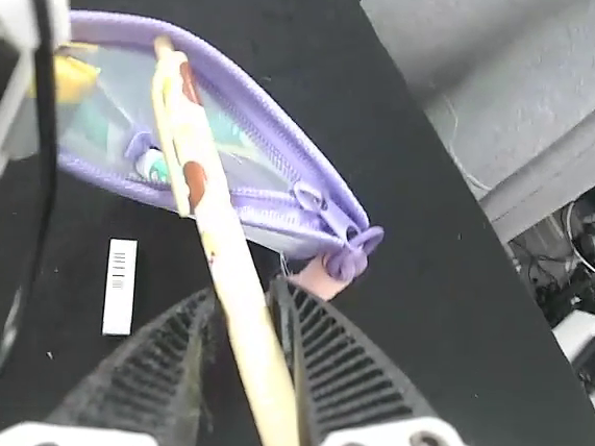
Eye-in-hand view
How far into the scene is the cream pen at pixel [204, 202], counting from the camera (inches)?
5.2 inches
Estimate how far from the lens the white eraser at pixel [119, 285] is. Report lengths in inches.
11.9 inches
Is the camera closer to point [75, 190] than to point [482, 143]? Answer yes or no.
Yes
Is point [455, 276] nearer than 30 inches to the camera or not? Answer yes or no.
Yes
Tell me how far it is between point [75, 190] and the cream pen at pixel [204, 202]. Report lengths in inches.
8.5 inches
Quick one: depth of point [554, 11] (inches)?
15.6 inches
What is the depth value of point [473, 88] (inches)?
19.1 inches
I'm wondering how far the white eraser at pixel [119, 285] is from point [482, 143]. Report lengths in inches.
15.6 inches
